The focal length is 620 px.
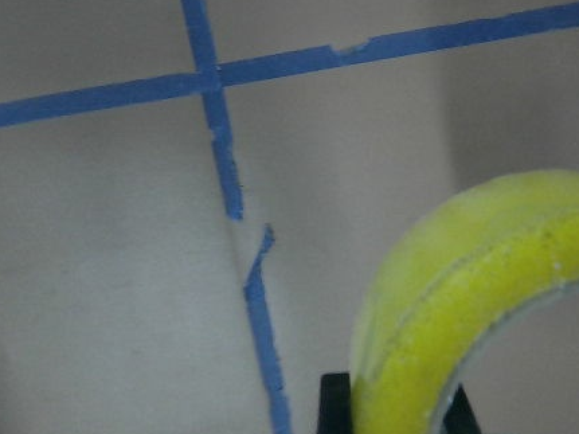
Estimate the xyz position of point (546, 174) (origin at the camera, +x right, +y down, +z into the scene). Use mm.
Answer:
(107, -18, 252)

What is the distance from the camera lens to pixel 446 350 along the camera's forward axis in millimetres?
124

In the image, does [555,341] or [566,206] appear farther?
[555,341]

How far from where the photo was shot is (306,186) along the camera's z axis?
0.28 m

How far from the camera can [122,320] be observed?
299 mm

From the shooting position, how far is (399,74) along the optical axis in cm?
25.9

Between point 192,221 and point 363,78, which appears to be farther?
point 192,221

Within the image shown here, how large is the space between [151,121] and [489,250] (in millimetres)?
189

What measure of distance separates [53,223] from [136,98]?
6.9 cm

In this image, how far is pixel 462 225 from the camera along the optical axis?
0.15 m

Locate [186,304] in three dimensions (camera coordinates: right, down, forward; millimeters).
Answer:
(-47, 40, 294)

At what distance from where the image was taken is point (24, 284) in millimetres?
299

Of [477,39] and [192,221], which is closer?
[477,39]

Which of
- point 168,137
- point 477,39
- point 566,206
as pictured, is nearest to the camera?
point 566,206

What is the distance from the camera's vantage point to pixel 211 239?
28.5cm

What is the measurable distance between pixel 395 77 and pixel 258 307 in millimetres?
121

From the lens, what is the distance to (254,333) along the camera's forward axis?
294 millimetres

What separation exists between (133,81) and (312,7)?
0.270ft

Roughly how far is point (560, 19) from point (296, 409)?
0.21 metres

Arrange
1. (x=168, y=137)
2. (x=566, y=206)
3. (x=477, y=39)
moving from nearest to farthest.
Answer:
1. (x=566, y=206)
2. (x=477, y=39)
3. (x=168, y=137)

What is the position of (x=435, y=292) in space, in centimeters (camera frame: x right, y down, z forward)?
(2.9, 1.5, 12.3)

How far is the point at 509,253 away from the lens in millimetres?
119

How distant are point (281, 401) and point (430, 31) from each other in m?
0.18
